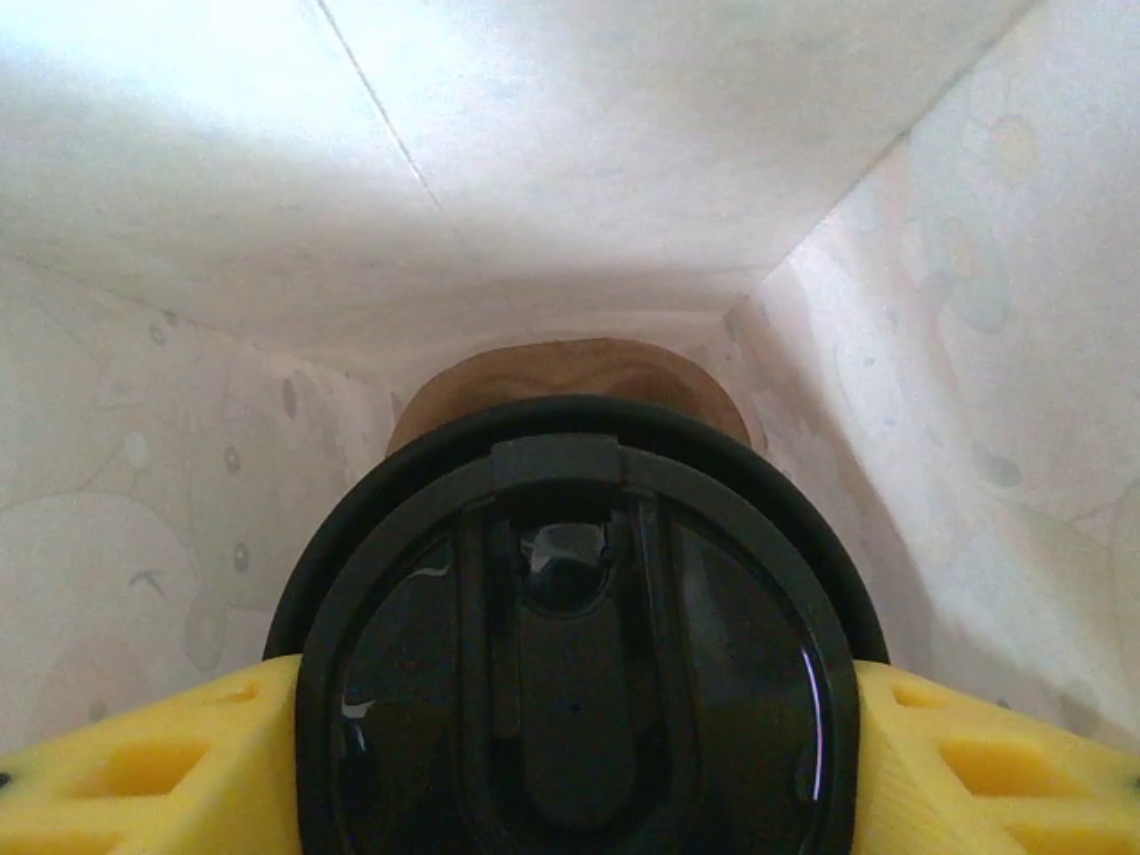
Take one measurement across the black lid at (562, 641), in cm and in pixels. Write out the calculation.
Physical size ≈ 6.5 cm
Edges: (306, 643), (847, 640)
Apparent size = √((847 − 306)² + (643 − 640)²) = 541 px
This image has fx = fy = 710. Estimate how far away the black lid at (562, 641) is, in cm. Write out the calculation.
Distance = focal length × physical size ÷ apparent size = 710 × 6.5 ÷ 541 = 8.5 cm
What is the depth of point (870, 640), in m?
0.094
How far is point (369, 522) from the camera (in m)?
0.098
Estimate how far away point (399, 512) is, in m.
0.088
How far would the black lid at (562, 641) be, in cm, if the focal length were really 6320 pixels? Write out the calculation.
Distance = focal length × physical size ÷ apparent size = 6320 × 6.5 ÷ 541 = 75.9 cm
